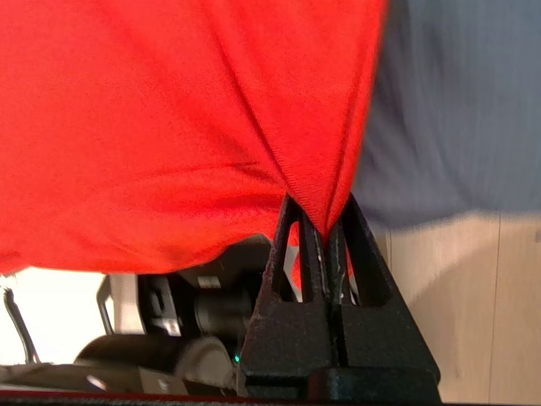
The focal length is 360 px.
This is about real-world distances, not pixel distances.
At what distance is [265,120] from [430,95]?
7.5 centimetres

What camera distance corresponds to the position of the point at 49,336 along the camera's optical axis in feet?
4.263

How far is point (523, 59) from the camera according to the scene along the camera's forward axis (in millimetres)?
129

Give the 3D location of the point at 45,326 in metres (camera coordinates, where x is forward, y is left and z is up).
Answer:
(1.288, 0.778, -0.428)

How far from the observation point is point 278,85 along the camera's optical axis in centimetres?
12.4

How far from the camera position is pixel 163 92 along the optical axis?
0.480ft

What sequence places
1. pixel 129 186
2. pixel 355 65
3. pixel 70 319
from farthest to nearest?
1. pixel 70 319
2. pixel 129 186
3. pixel 355 65

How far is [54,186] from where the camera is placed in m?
0.184

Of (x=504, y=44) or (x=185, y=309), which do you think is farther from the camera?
(x=185, y=309)

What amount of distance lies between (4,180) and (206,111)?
120 millimetres

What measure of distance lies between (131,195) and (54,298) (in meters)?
1.265

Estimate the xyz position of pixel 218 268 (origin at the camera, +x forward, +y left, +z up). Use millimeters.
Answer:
(661, 93, -118)

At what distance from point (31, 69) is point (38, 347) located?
151.2 cm

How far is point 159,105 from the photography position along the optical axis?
0.149 metres

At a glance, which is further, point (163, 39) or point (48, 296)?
point (48, 296)

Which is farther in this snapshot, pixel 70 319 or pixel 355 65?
pixel 70 319

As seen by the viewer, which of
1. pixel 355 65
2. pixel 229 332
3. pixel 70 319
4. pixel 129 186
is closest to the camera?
pixel 355 65

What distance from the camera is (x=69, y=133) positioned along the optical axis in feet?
0.551

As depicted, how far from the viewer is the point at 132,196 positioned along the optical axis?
17.3cm

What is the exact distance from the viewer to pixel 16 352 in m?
1.402

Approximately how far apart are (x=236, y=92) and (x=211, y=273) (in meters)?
0.577

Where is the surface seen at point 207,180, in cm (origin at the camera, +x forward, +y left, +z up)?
(15.2, 2.6, 0.9)

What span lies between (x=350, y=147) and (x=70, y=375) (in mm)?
430
